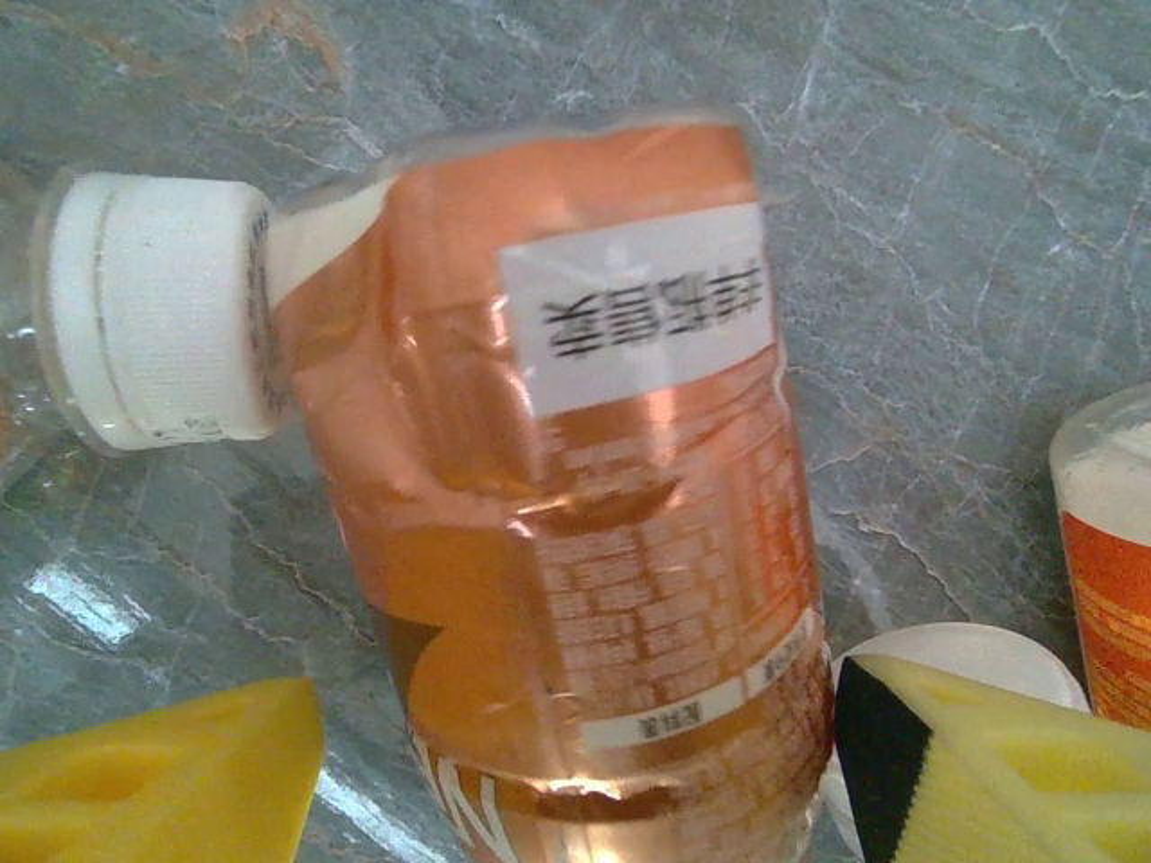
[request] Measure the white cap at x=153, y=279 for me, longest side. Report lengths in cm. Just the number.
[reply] 2.8
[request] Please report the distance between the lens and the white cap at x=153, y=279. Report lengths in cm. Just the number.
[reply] 6.8
